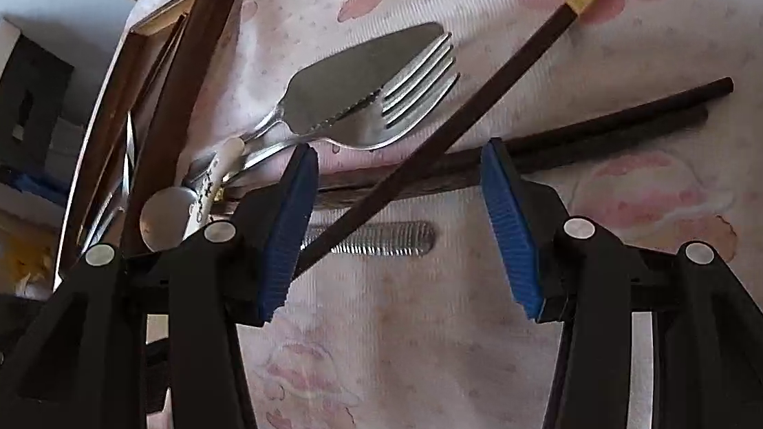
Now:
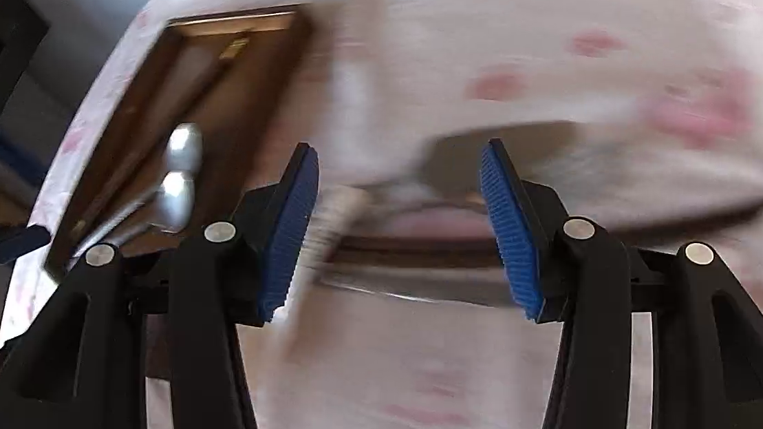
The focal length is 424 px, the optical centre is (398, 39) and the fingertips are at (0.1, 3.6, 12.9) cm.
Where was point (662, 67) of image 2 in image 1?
out of view
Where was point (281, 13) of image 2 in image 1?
out of view
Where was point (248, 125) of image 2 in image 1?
[173, 100]
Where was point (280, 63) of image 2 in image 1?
[195, 35]
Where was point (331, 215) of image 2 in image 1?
[215, 167]
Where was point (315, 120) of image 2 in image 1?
[225, 81]
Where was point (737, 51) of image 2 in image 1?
out of view
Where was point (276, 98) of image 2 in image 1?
[205, 70]
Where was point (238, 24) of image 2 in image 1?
[174, 12]
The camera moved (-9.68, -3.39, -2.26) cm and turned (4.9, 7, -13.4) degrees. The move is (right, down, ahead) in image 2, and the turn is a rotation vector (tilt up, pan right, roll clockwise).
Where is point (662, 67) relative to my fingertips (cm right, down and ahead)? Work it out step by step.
Match in image 1: out of view, so can't triangulate
Depth ≈ 20.1 cm
Right of the camera ≈ 14.6 cm
Down from the camera ≈ 1.5 cm
From the fingertips = (right, down, depth) - fingertips = (14.6, 1.5, 20.1) - (0.1, 3.6, 12.9) = (14.5, -2.1, 7.2) cm
Between the fingers? no
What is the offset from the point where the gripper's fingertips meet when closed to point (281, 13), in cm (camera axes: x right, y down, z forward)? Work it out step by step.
Match in image 1: out of view, so can't triangulate
Depth ≈ 31.4 cm
Right of the camera ≈ -9.0 cm
Down from the camera ≈ -2.0 cm
From the fingertips = (right, down, depth) - fingertips = (-9.0, -2.0, 31.4) - (0.1, 3.6, 12.9) = (-9.1, -5.6, 18.5) cm
Between the fingers? no
